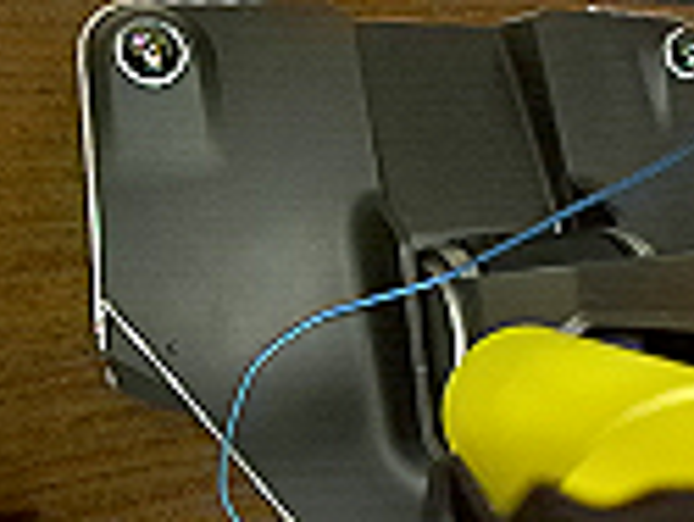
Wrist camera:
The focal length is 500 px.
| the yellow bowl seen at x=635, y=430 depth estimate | 12.4 centimetres |
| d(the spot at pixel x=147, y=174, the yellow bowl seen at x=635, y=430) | 37.2 centimetres |
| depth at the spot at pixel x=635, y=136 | 50.4 centimetres |
